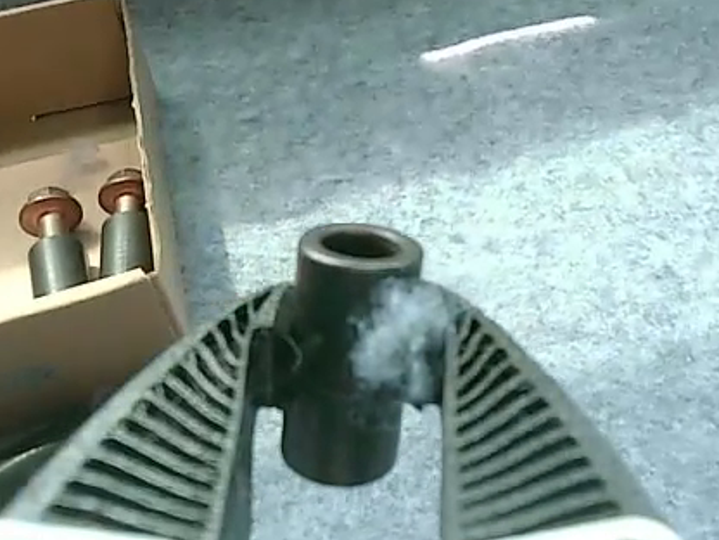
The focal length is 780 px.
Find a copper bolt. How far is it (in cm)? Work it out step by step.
Location: (52, 210)
Opposite edges: (50, 187), (50, 236)
Size in pixels = 236 - 187 = 49 px
True size ≈ 1.7 cm
Depth = focal length · true size / size in pixels = 780 · 1.7 / 49 = 27.1 cm
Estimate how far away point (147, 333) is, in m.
0.223
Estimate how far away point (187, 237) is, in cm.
28.3
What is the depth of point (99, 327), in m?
0.215
